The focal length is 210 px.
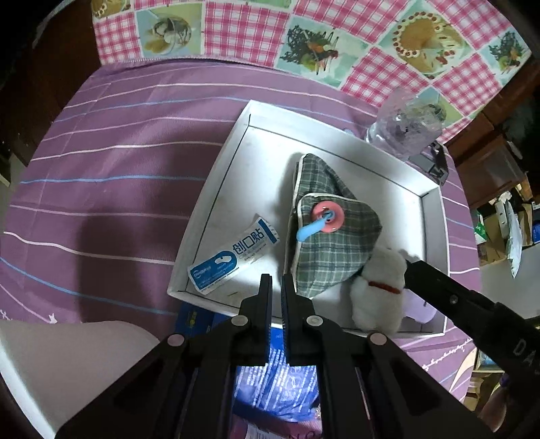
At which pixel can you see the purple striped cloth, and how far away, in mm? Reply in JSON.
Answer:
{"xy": [118, 169], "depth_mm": 175}

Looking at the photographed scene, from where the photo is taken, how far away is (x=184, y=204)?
17.9 centimetres

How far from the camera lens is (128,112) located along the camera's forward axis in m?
0.201

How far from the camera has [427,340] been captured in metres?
0.181

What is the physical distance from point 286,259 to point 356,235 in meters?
0.059

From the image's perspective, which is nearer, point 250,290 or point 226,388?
point 226,388

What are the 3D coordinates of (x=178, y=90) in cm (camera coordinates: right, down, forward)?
(-13.8, -19.5, 22.7)

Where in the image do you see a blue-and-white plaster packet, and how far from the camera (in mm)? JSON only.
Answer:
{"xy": [233, 260], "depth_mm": 169}

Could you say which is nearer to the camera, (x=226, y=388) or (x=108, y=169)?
(x=226, y=388)

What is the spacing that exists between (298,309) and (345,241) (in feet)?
0.268

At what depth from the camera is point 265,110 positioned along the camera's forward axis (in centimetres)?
19.6

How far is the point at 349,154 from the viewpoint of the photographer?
0.224 metres

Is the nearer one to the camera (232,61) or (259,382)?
(259,382)

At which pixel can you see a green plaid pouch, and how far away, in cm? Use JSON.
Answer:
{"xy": [324, 236], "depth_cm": 14.7}

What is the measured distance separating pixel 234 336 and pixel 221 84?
0.310m

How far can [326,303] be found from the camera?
17.3 cm

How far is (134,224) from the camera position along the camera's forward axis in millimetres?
163

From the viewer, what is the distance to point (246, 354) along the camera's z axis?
0.066 m

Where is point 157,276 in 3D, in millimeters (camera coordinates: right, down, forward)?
(-100, 43, 154)
